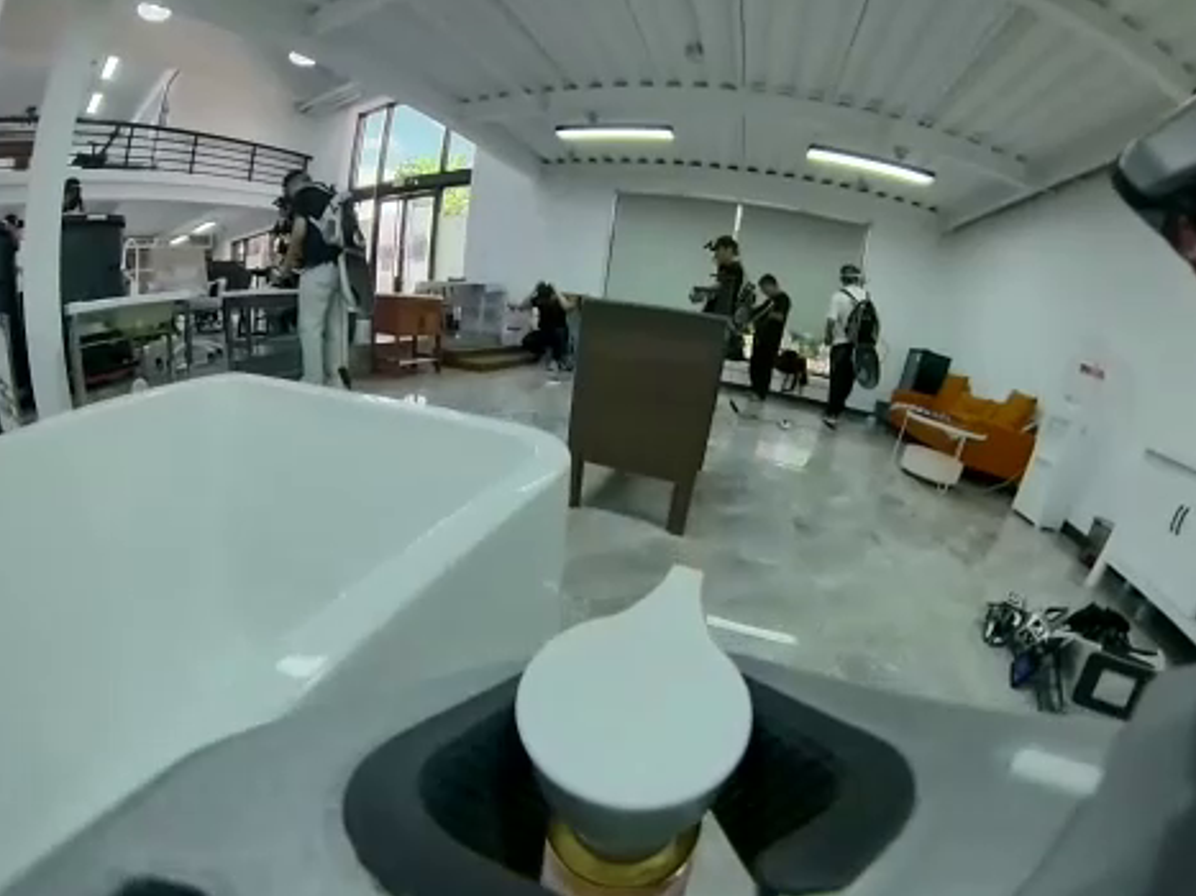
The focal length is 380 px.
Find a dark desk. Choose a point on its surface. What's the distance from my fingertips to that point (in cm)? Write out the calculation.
Where the fingertips would meet: pixel (652, 641), depth ~ 11.0 cm
Dark desk: pixel (644, 408), depth ~ 123.8 cm
Forward = object depth - fingertip depth = 123.8 - 11.0 = 112.8 cm
Right of the fingertips ~ 5.2 cm
Down from the fingertips ~ -23.6 cm
Straight-line distance = sqrt(forward**2 + right**2 + down**2) = sqrt(112.8**2 + 5.2**2 + (-23.6)**2) = 115.4 cm
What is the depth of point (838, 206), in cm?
382.7
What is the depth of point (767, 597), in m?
1.074
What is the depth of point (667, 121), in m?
3.112
